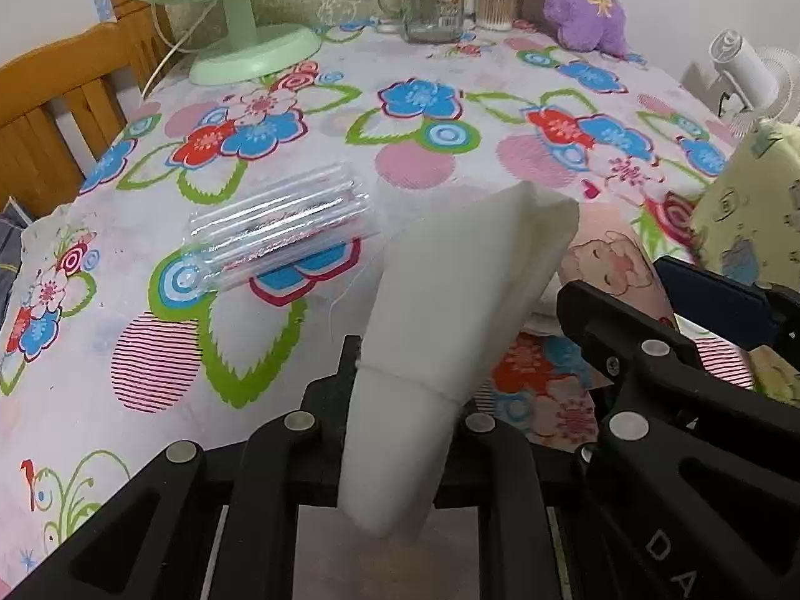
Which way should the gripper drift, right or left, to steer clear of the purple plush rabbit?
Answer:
left
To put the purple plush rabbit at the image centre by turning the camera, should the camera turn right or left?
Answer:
right
